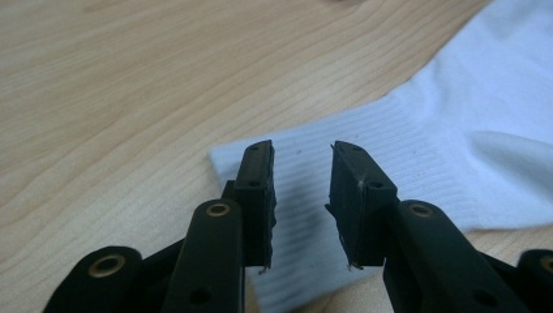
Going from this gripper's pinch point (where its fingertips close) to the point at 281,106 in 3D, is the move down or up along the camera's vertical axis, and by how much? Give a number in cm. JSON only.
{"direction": "up", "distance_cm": 3.4}

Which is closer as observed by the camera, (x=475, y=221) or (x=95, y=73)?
(x=475, y=221)

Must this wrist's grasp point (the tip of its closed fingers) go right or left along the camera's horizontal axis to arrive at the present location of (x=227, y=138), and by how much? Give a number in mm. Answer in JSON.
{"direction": "left", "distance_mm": 33}

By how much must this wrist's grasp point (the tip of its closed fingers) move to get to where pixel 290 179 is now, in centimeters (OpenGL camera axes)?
(-0.4, -0.2, -1.0)

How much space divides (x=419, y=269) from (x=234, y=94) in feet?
0.40

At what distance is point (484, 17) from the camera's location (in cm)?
17.5

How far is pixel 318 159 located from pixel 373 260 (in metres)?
0.06

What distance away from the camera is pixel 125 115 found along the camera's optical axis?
0.14 meters

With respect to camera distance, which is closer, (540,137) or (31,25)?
(540,137)

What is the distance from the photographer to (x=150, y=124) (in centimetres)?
14.2

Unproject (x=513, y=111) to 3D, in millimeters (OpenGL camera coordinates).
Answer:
(119, 23, -142)

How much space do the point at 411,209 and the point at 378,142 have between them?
2.77 inches

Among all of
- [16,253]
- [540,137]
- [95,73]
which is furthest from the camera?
[95,73]

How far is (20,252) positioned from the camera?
0.378 feet

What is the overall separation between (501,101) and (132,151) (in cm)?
18.7

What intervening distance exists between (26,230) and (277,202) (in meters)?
0.11

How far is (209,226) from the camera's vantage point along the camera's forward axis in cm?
6.4

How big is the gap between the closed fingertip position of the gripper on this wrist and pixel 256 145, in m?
0.03

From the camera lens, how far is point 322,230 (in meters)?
0.12

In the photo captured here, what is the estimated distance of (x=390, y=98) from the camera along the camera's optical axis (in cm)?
14.5

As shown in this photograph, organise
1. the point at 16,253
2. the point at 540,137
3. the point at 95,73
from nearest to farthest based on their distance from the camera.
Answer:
the point at 16,253
the point at 540,137
the point at 95,73

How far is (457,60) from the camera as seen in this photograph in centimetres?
15.7

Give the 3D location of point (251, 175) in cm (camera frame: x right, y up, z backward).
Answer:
(-0.7, -0.5, -8.0)

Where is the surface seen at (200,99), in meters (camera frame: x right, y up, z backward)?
(-0.040, 0.030, -0.149)

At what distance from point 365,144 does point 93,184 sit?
0.13 metres

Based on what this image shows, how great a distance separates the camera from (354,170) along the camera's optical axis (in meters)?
0.08
